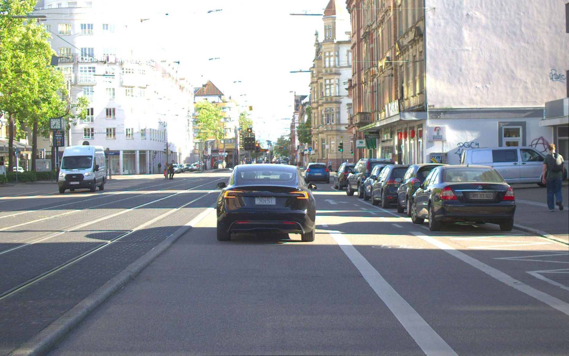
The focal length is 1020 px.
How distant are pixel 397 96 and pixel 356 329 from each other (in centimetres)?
6008

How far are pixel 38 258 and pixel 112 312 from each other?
5308 mm

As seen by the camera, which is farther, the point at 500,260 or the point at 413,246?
the point at 413,246

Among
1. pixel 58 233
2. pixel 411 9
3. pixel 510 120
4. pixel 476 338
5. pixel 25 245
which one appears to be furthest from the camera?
pixel 411 9

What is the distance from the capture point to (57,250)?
1605 cm

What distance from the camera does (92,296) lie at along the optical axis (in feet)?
34.1

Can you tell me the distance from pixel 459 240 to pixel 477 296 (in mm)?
8304

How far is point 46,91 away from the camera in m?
76.6

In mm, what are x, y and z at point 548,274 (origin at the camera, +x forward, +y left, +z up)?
(13780, -3602, -1343)

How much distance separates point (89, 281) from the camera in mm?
11900

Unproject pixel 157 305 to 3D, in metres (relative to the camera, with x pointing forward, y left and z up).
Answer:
(10.26, 1.26, -1.32)

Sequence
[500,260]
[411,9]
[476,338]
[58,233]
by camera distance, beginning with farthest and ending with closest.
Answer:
[411,9]
[58,233]
[500,260]
[476,338]

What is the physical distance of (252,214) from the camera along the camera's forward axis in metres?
17.7

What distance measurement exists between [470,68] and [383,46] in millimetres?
27456

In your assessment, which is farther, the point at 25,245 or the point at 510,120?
the point at 510,120

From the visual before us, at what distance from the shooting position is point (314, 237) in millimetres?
18516

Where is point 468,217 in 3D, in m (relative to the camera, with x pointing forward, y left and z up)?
(22.11, -4.05, -0.93)

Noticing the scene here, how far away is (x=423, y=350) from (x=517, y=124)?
151 feet

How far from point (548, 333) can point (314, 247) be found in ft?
28.7

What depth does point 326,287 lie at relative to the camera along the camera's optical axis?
12.0m

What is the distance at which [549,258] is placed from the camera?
1620cm

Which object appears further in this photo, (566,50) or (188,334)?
(566,50)

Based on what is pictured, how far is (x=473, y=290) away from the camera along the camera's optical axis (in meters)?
11.9
